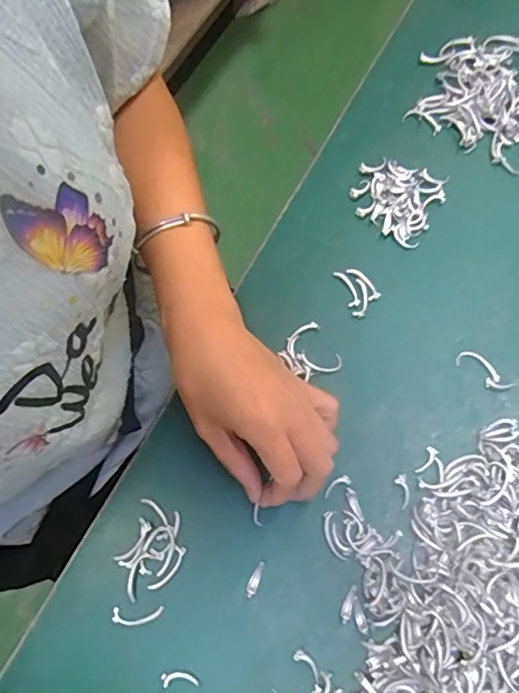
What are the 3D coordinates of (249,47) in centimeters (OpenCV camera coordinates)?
(-2.6, -77.8, 140.5)

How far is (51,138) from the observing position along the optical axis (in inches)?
8.79

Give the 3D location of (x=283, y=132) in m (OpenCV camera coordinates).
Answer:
(0.060, -0.528, 1.331)

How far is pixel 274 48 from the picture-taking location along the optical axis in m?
1.390

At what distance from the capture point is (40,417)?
267mm

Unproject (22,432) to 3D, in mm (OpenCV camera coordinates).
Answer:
(-114, 41, 259)

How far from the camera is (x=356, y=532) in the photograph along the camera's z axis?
1.107 feet

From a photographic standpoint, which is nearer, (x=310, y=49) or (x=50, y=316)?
(x=50, y=316)

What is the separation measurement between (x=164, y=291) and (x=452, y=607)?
254 mm

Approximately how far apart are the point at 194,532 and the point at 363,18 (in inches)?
58.68

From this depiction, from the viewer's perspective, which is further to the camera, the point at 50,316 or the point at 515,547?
the point at 515,547

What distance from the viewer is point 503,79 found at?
1.430ft

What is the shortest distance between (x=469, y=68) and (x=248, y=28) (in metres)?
1.166

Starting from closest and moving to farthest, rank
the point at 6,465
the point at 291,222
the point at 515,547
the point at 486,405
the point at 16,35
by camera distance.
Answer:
the point at 16,35 < the point at 6,465 < the point at 515,547 < the point at 486,405 < the point at 291,222

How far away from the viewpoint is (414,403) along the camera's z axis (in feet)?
1.201

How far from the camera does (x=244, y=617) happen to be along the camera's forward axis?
325mm

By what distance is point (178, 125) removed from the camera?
387mm

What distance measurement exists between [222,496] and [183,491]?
1.00 inches

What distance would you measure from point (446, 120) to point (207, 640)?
411 millimetres

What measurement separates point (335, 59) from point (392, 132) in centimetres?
108.6

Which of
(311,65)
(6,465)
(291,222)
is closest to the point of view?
(6,465)

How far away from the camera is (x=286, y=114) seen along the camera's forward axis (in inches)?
52.68
